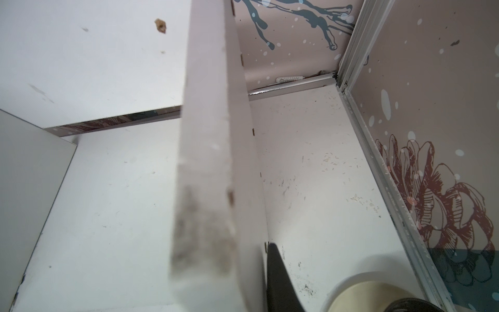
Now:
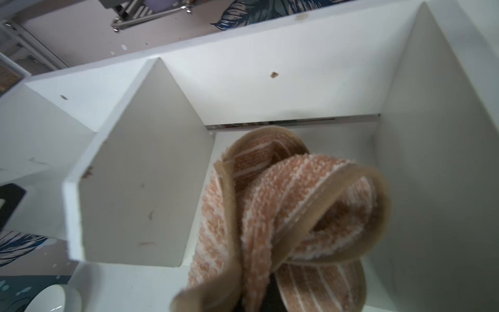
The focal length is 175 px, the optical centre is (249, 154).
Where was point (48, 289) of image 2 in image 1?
out of view
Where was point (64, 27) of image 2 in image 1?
out of view
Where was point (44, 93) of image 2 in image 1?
out of view
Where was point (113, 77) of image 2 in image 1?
out of view
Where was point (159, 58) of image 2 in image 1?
out of view
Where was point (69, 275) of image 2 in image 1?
out of view
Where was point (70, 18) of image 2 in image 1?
out of view
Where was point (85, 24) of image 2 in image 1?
out of view
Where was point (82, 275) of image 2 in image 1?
out of view
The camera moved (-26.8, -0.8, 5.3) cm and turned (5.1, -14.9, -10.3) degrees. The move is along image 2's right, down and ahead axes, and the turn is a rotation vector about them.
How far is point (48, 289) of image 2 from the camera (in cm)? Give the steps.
Same point in image 1: out of view, so can't triangulate
Depth by eye ≈ 39.2 cm
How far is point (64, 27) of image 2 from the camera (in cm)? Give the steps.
Same point in image 1: out of view, so can't triangulate
Depth by eye ≈ 43.7 cm
